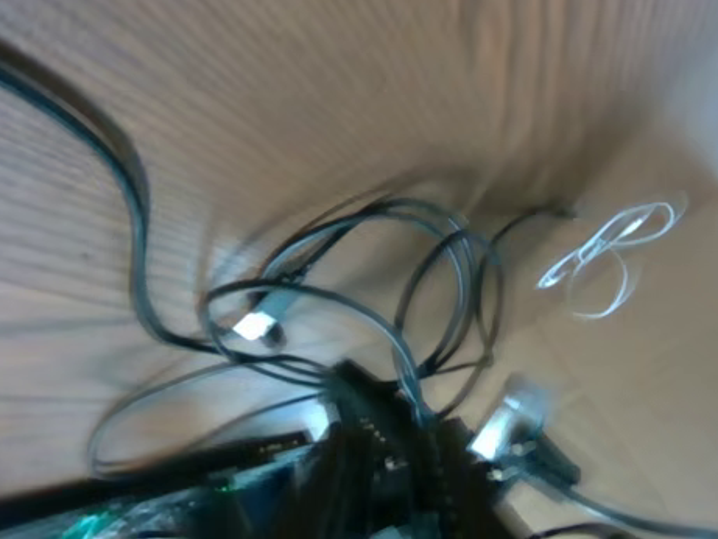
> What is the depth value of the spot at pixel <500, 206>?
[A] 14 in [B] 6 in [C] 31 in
[A] 14 in
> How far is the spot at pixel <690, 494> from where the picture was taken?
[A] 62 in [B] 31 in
[B] 31 in
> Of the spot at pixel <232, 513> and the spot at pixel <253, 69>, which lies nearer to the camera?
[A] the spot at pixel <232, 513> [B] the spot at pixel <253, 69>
[B] the spot at pixel <253, 69>
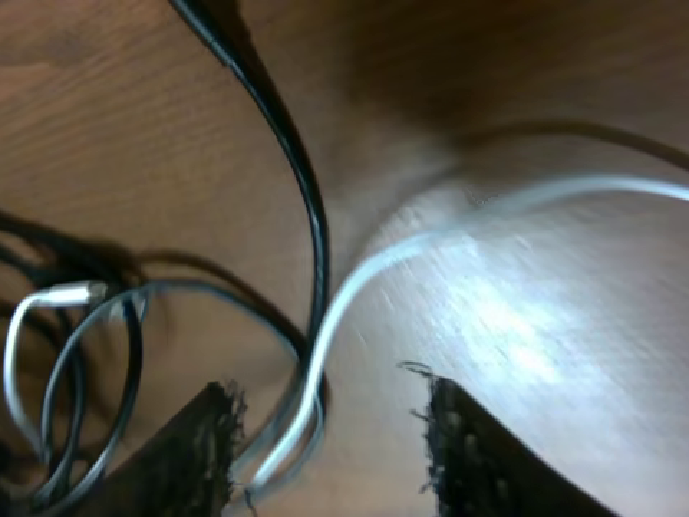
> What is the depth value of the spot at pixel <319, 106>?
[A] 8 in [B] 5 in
[B] 5 in
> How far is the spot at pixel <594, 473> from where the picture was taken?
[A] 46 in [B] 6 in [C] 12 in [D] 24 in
[B] 6 in
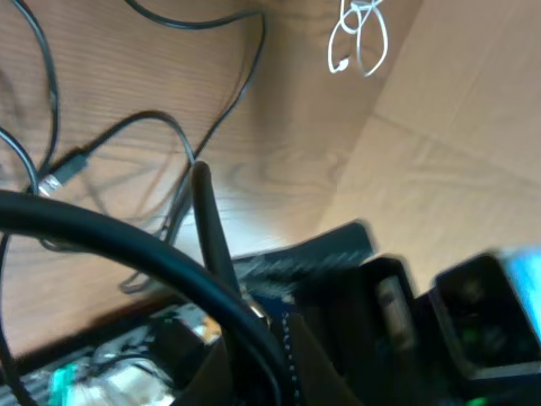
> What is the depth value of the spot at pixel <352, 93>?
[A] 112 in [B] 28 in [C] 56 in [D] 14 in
[B] 28 in
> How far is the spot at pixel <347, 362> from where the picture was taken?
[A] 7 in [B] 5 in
[A] 7 in
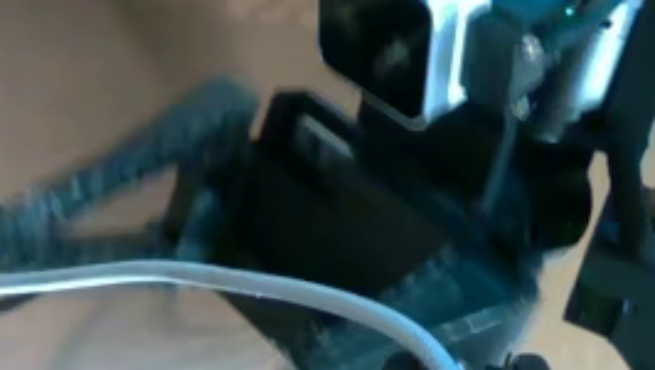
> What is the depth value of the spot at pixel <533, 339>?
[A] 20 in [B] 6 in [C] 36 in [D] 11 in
[C] 36 in
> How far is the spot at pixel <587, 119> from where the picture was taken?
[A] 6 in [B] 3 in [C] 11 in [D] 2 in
[C] 11 in
